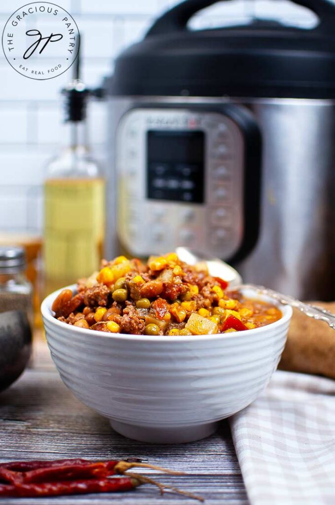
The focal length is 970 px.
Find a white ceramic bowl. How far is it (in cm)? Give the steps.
Pixel: (165, 374)
Endpoints: (59, 374), (272, 374)
Apparent size = 272 - 59 = 213 px
Real size: about 13.3 cm
Depth = focal length * real size / apparent size = 970 * 13.3 / 213 = 60.6 cm
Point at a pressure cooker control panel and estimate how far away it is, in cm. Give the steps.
Pixel: (179, 182)
Endpoints: (167, 109), (192, 248)
Apparent size = sqrt((192 - 167)^2 + (248 - 109)^2) = 141 px
Real size: about 12.5 cm
Depth = focal length * real size / apparent size = 970 * 12.5 / 141 = 86.0 cm
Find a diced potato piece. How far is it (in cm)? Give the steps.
Pixel: (201, 325)
Endpoints: (187, 322), (217, 329)
Apparent size = sqrt((217 - 187)^2 + (329 - 322)^2) = 31 px
Real size: about 2.0 cm
Depth = focal length * real size / apparent size = 970 * 2.0 / 31 = 62.6 cm
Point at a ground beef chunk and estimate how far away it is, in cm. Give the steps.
Pixel: (131, 321)
Endpoints: (126, 307), (137, 334)
Apparent size = sqrt((137 - 126)^2 + (334 - 307)^2) = 29 px
Real size: about 1.9 cm
Depth = focal length * real size / apparent size = 970 * 1.9 / 29 = 63.6 cm
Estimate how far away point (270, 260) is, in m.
0.848
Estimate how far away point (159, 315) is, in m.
0.624
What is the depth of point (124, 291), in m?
0.639
